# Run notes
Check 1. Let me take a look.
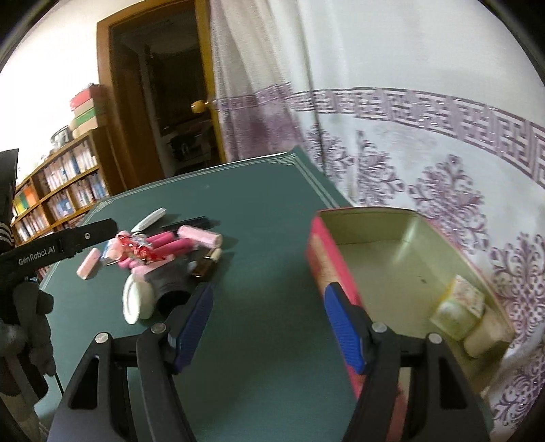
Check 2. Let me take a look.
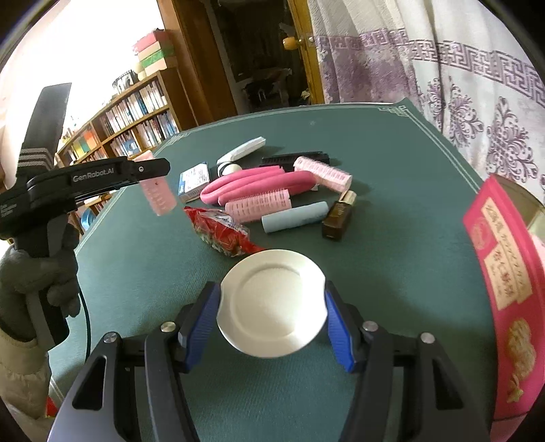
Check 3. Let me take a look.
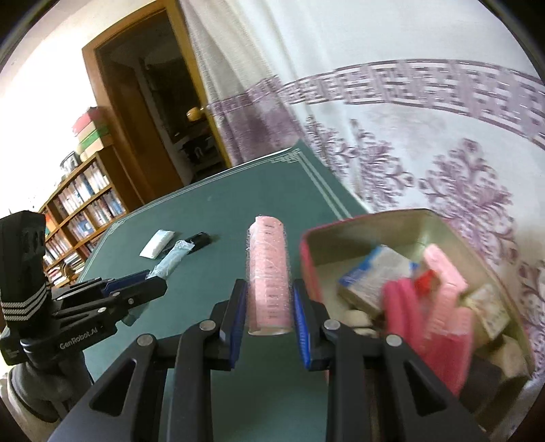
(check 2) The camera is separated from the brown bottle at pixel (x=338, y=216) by 7.4 inches.
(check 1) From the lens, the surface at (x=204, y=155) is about 126.4 inches away.
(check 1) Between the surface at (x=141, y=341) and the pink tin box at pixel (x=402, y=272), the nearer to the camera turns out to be the surface at (x=141, y=341).
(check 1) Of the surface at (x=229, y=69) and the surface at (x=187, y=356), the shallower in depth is the surface at (x=187, y=356).
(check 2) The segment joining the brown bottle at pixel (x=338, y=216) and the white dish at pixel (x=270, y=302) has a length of 4.6 inches.
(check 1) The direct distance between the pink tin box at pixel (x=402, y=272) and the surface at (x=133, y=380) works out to 14.1 inches.
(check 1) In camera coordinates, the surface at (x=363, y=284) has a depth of 8.9 inches.
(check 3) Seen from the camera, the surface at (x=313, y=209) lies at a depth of 14.0 inches.
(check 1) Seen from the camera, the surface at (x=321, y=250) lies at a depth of 8.3 inches.
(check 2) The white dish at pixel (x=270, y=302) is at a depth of 4.2 inches.
